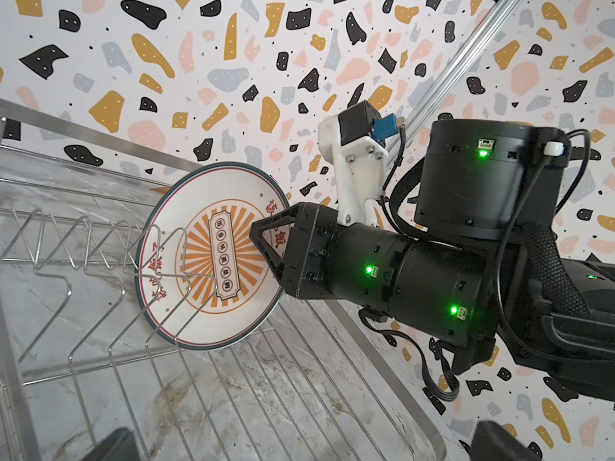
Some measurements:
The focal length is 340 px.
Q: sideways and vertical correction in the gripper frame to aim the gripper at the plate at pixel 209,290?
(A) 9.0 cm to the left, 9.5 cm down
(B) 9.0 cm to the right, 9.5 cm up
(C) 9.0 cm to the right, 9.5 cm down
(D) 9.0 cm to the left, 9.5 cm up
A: A
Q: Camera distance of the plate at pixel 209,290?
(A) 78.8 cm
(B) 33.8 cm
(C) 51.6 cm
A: B
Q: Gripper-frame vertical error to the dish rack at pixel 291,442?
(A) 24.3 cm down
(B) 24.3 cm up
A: A
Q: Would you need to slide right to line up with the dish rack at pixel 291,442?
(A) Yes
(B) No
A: B
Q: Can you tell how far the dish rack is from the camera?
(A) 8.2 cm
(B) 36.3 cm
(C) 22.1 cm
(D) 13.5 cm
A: B
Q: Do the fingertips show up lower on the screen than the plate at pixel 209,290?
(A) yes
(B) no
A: A
